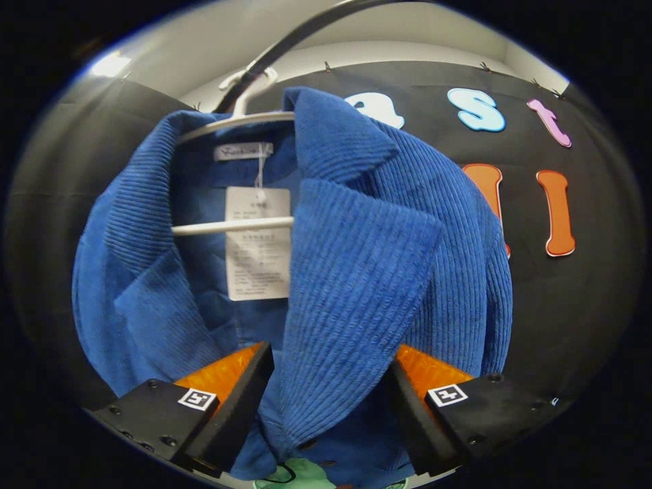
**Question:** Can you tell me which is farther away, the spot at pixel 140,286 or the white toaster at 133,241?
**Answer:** not in view

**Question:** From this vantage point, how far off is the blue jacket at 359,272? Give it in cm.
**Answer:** about 8.6 cm

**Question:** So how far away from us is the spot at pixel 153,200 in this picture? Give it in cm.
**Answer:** about 11.3 cm

